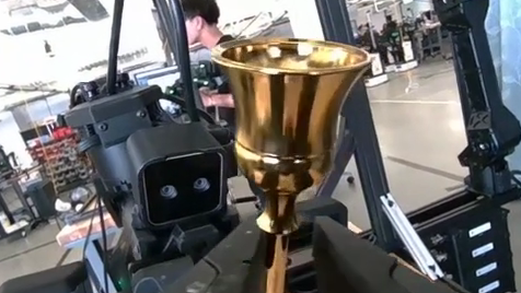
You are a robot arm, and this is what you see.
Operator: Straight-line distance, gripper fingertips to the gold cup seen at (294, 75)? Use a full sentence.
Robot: The gap between the jaw tips and the gold cup seen at (294, 75) is about 53 millimetres.
